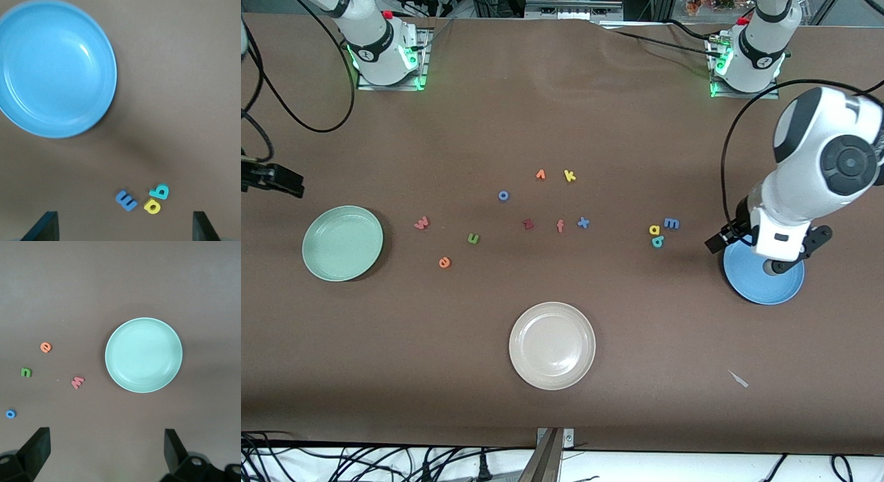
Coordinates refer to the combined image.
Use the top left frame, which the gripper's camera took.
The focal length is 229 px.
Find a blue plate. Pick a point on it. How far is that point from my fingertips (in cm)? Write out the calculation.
Where the fingertips would meet: pixel (126, 216), depth ≈ 16.4 cm
Blue plate: pixel (49, 67), depth ≈ 35.3 cm
Forward = object depth - fingertip depth = 35.3 - 16.4 = 18.9 cm
Right of the fingertips ≈ -13.1 cm
Down from the fingertips ≈ -15.9 cm
Straight-line distance = sqrt(forward^2 + right^2 + down^2) = sqrt(18.9^2 + (-13.1)^2 + (-15.9)^2) = 28.0 cm
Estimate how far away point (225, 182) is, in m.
0.392
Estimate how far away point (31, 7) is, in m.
0.319
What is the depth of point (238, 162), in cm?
38.4
